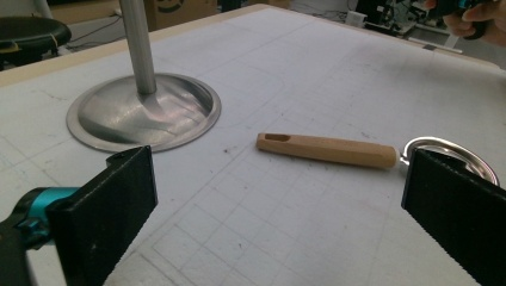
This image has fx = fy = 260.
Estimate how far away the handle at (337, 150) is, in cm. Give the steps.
Physical span ≈ 12.3 cm
Opposite edges: (257, 138), (397, 159)
Span in pixels = √((397 - 257)² + (159 - 138)²) = 142 px
Distance from the camera = focal length · physical span / span in pixels = 260 · 12.3 / 142 = 22.5 cm
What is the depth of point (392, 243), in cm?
17.6
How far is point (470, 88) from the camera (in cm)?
39.2
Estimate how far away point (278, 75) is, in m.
0.358
